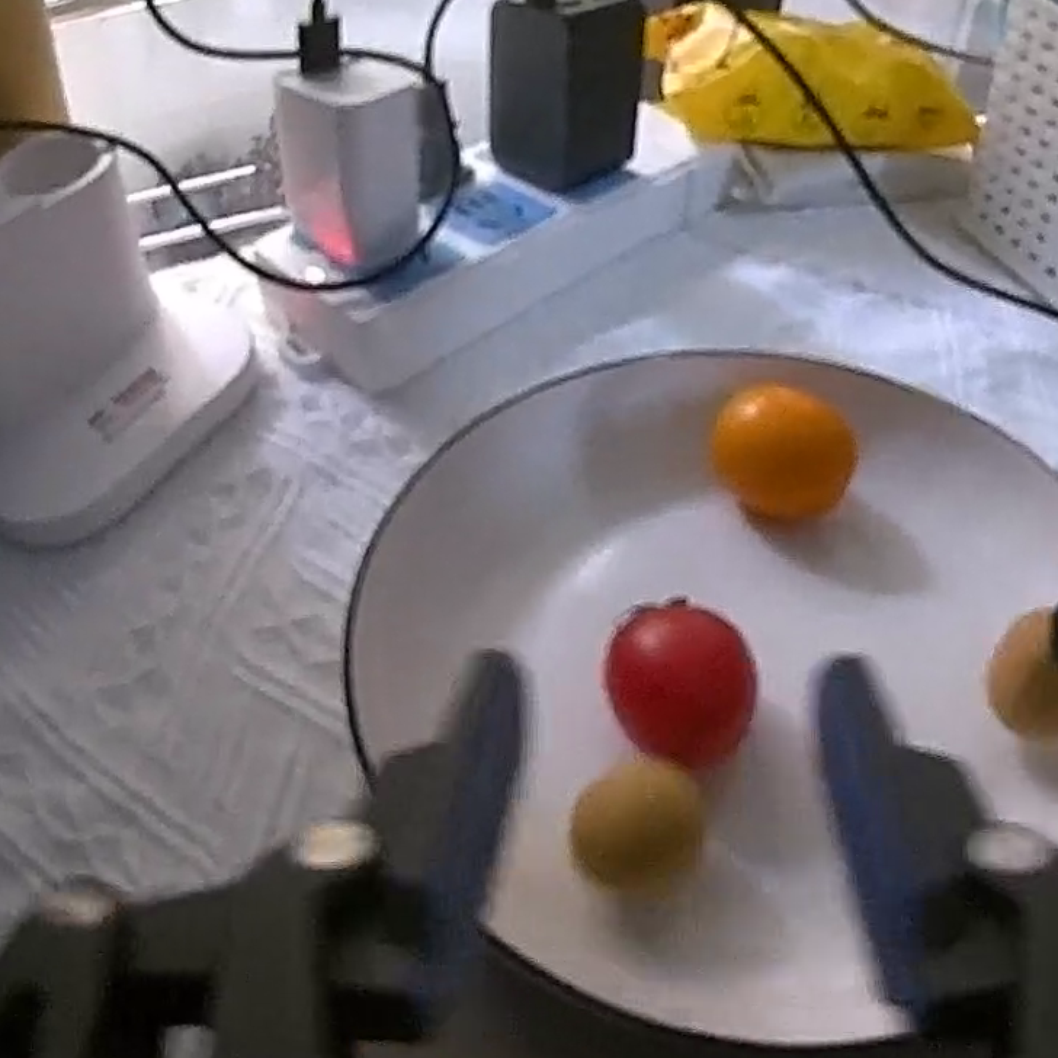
Assuming identical actual sizes, which would cover fewer pixels: the brown kiwi located at (x=637, y=823) or the orange located at (x=782, y=452)? the orange
If a depth map placed the brown kiwi located at (x=637, y=823) at the distance where the orange located at (x=782, y=452) really is, would the mapped distance for the brown kiwi located at (x=637, y=823) be too high or too low? too high
